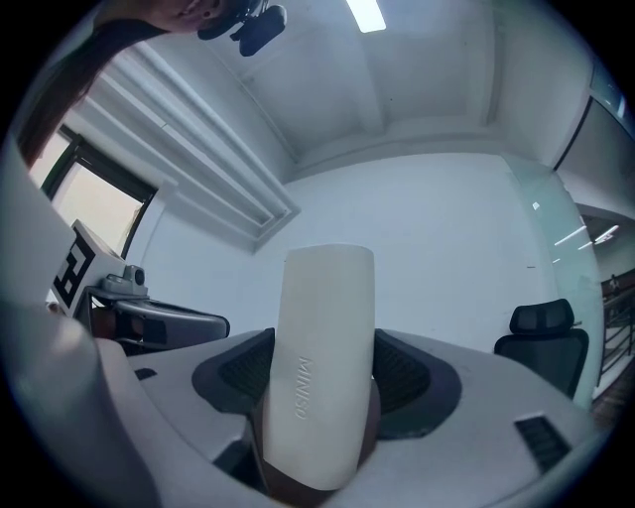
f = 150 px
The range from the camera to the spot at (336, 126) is 177.6 cm.
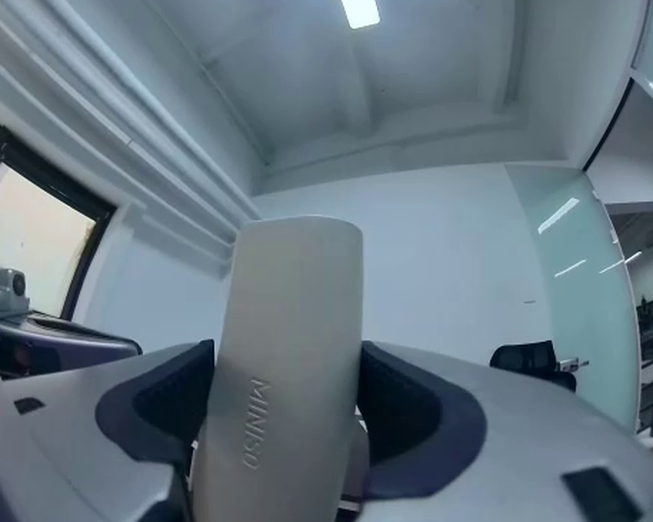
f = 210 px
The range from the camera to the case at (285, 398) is 7.4 cm.
